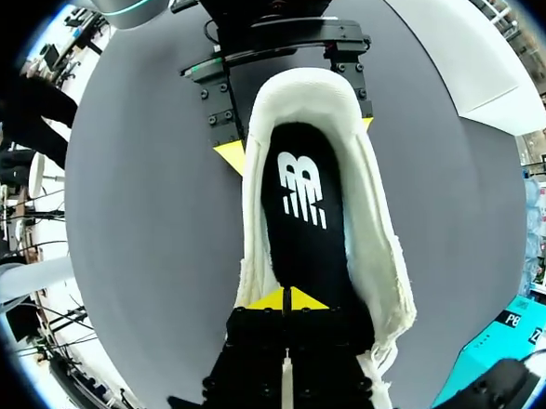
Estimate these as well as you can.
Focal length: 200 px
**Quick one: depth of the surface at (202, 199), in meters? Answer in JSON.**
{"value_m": 0.184}

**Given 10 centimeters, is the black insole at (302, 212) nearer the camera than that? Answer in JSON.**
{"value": false}

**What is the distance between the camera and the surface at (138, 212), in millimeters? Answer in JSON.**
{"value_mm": 188}

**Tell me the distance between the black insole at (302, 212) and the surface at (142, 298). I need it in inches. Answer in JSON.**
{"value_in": 8.8}

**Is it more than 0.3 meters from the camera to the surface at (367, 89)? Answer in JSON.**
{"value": false}

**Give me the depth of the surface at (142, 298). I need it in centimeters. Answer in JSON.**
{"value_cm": 18.5}

